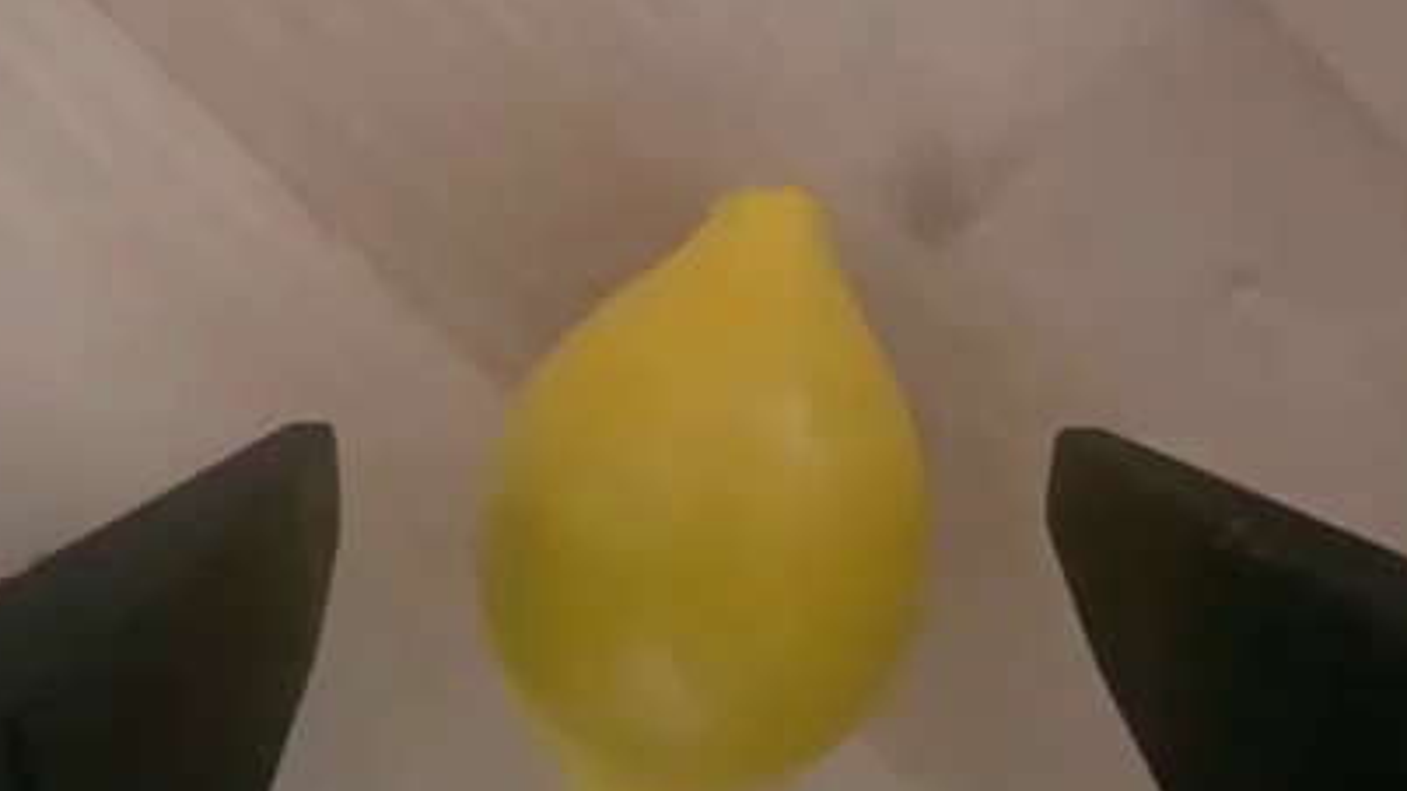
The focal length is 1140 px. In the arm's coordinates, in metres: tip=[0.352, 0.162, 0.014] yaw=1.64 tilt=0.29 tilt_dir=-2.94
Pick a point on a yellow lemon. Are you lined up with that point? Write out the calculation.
Yellow lemon: pixel (701, 512)
Where the gripper would land: (721, 467)
Gap right in the image ≈ -0.003 m
Gap up in the image ≈ -0.002 m
Image right, in the arm's axes = (cos(yaw), sin(yaw)) = (cos(1.64), sin(1.64)) = (-0.069, 0.998)
Image up, in the arm's axes = (-sin(yaw), cos(yaw)) = (-0.998, -0.069)
Move = gap right × image right + gap up × image up = -0.003 × (-0.069, 0.998) + (-0.002) × (-0.998, -0.069) = (0.002, -0.003) m
Target = tip + move = (0.352, 0.162) + (0.002, -0.003) = (0.354, 0.159) m
Distance to move = √(0.002² + (-0.003)²) = 0.004 m
Lined up (within 0.02 m)? 0.004 < 0.02, so yes
